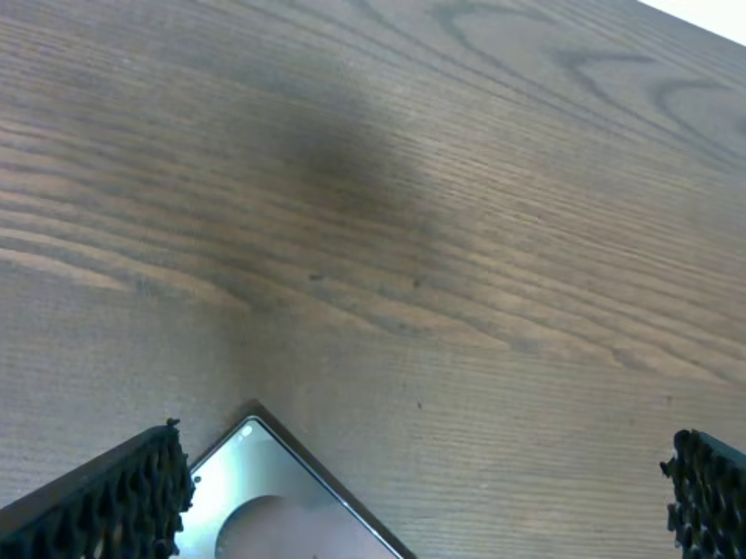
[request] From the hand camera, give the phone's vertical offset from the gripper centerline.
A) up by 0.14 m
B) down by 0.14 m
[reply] B) down by 0.14 m
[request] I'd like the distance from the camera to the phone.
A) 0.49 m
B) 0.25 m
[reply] B) 0.25 m
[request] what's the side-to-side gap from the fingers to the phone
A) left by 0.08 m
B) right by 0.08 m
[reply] A) left by 0.08 m
